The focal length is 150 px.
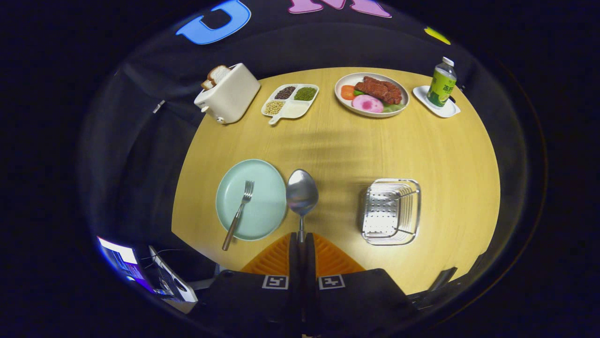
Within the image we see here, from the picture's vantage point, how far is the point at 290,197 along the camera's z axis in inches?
6.32

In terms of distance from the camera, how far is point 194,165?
18.94 inches

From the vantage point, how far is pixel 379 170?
285mm

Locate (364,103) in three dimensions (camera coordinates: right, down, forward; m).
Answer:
(0.153, -0.207, 0.330)

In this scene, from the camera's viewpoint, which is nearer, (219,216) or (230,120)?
(219,216)

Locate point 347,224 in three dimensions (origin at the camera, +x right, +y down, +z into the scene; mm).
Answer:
(82, 107, 272)

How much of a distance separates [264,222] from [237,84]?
0.492 meters

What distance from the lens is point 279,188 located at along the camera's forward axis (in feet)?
1.084

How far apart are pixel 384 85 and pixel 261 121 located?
38.1cm

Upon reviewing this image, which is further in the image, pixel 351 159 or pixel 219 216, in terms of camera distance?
pixel 219 216

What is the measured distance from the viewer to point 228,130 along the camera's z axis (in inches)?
18.73

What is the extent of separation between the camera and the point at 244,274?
6.3 cm

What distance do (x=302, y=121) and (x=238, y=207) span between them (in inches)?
11.87

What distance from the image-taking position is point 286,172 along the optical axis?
0.348 metres

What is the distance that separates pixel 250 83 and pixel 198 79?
0.460 metres

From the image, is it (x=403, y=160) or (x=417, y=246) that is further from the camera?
(x=403, y=160)

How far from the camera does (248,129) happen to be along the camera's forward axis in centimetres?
44.2

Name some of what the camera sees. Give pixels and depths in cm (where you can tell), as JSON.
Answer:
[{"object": "small white tray", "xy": [445, 110]}, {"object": "round light-wood table", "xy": [445, 155]}, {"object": "rectangular wire cutlery holder", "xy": [391, 211]}, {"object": "metal fork", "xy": [236, 220], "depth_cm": 31.8}, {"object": "green-labelled plastic bottle", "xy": [441, 84]}, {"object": "shiny metal spoon", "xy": [302, 193], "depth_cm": 15.9}]
